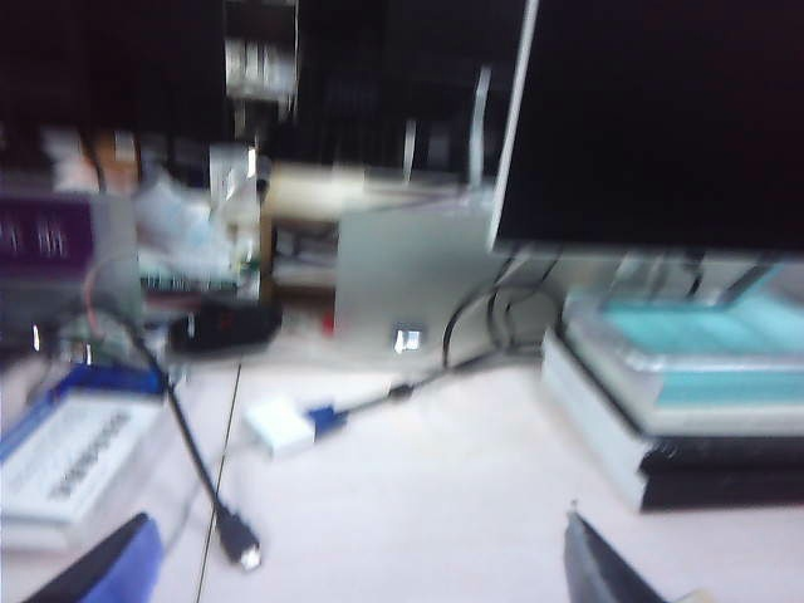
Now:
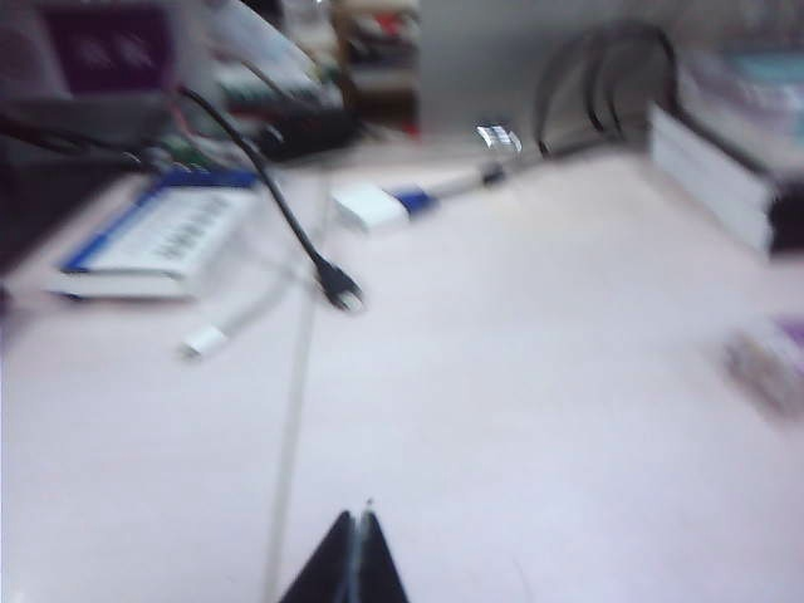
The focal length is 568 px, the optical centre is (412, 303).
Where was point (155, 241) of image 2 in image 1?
[43, 470]
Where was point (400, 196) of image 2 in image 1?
[308, 410]
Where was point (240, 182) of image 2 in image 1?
[142, 385]
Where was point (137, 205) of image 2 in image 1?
[31, 413]
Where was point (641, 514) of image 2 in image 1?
out of view
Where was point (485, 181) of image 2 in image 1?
[392, 393]
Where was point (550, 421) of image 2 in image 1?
out of view
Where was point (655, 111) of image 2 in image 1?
[546, 341]
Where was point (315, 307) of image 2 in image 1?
[209, 556]
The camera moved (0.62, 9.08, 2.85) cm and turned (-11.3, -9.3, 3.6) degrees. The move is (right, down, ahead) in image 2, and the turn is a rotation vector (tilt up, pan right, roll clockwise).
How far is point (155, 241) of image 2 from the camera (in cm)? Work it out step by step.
In image 1: (43, 470)
Lens distortion: small
Without the rotation = (43, 470) rotated by (11.3, 9.3, -3.6) degrees = (180, 362)
Disparity in y = 362 - 241 = 121 px
Pixels from centre = 362 - 303 = 59 px
Depth = (focal length · move down - pixels from centre · move ahead) / disparity = (568 · 9.08 - 59 · 2.85) / 121 = (5157.44 - 168.15) / 121 = 4989.29 / 121 = 41.2 cm
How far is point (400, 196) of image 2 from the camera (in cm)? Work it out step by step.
In image 1: (308, 410)
Lens distortion: small
Without the rotation = (308, 410) rotated by (11.3, 9.3, -3.6) degrees = (406, 299)
Disparity in y = 299 - 196 = 103 px
Pixels from centre = 299 - 303 = -4 px
Depth = (focal length · move down - pixels from centre · move ahead) / disparity = (568 · 9.08 - (-4) · 2.85) / 103 = (5157.44 - (-11.4)) / 103 = 5168.84 / 103 = 50.2 cm
